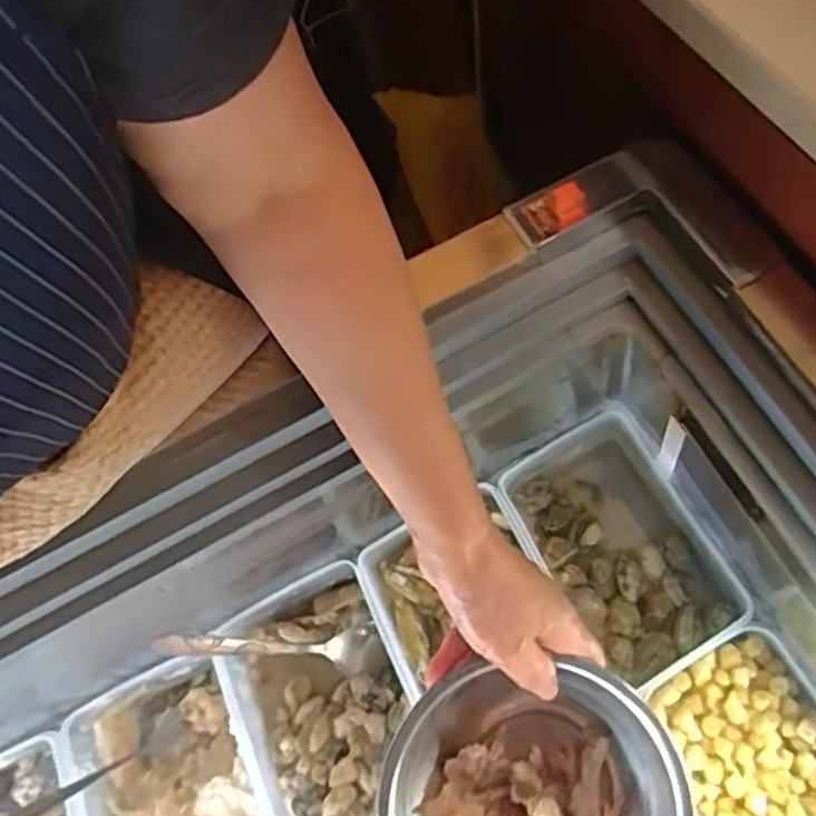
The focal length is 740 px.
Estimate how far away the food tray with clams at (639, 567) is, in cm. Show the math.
Endpoints: (555, 439), (696, 651)
Physical size ≈ 20.2 cm
Size in pixels = √((696 - 555)² + (651 - 439)²) = 255 px
Distance from the camera = focal length · physical size / size in pixels = 740 · 20.2 / 255 = 58.6 cm
